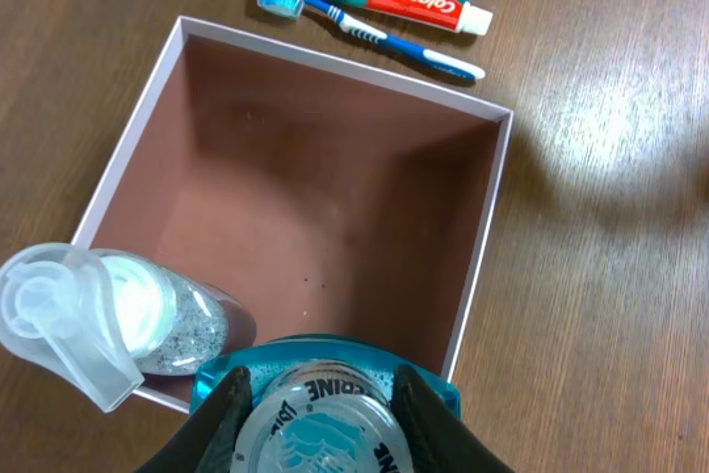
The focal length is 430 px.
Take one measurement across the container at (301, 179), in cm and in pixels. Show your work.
Physical size ≈ 17.6 cm
Edges: (257, 327), (331, 57)
Size in pixels = √((331 − 257)² + (327 − 57)²) = 280 px
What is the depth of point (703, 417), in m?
0.28
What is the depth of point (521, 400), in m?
0.28
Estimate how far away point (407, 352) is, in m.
0.28
